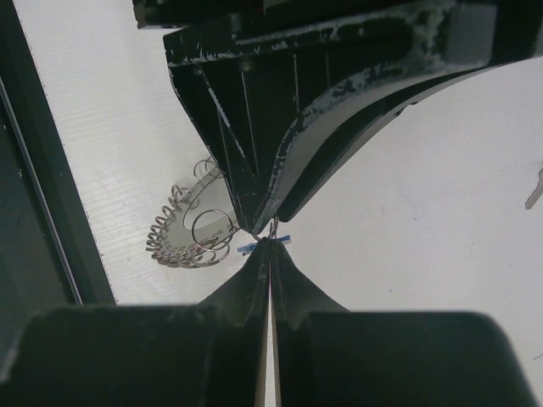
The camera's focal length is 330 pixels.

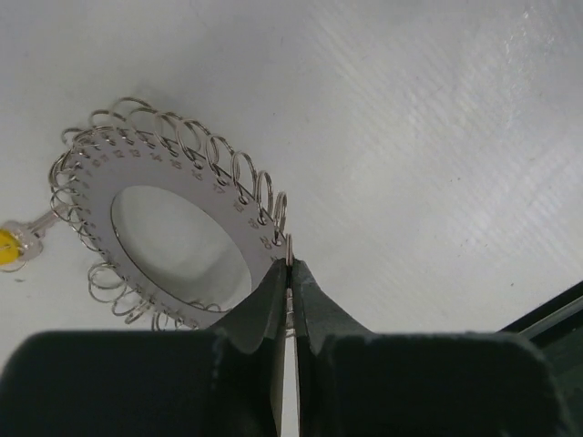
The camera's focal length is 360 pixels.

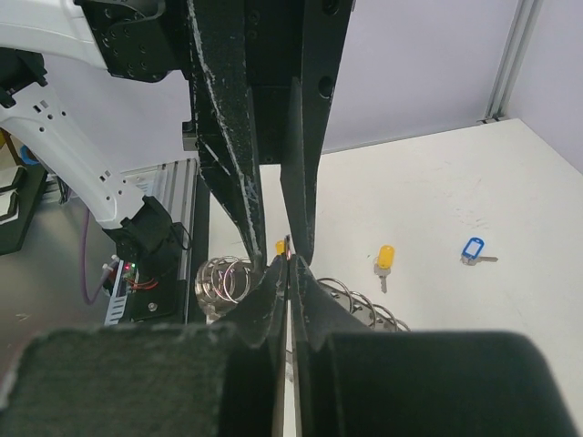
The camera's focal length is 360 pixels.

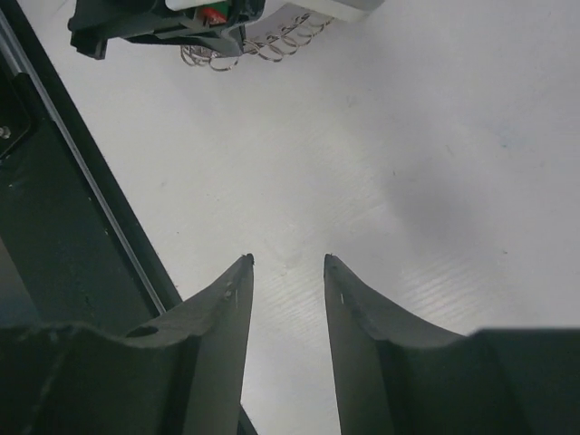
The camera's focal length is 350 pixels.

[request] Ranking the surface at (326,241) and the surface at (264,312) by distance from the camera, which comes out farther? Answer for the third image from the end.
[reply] the surface at (326,241)
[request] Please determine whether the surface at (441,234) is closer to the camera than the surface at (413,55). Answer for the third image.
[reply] yes
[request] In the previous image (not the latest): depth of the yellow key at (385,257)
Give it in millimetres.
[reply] about 568 mm
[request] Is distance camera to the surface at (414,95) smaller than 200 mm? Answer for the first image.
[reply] yes
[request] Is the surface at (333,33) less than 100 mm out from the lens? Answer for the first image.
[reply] yes
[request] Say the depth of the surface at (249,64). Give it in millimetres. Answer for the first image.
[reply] about 100 mm
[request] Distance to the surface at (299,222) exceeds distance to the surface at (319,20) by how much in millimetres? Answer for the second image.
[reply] about 51 mm
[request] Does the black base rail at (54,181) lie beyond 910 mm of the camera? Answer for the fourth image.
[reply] no
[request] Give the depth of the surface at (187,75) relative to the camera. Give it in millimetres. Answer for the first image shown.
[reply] about 119 mm
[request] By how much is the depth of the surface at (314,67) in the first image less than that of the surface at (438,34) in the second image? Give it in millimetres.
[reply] 92 mm
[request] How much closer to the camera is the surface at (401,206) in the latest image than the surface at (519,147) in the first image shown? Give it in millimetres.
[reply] 63 mm
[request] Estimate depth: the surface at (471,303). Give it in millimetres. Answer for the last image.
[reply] about 264 mm
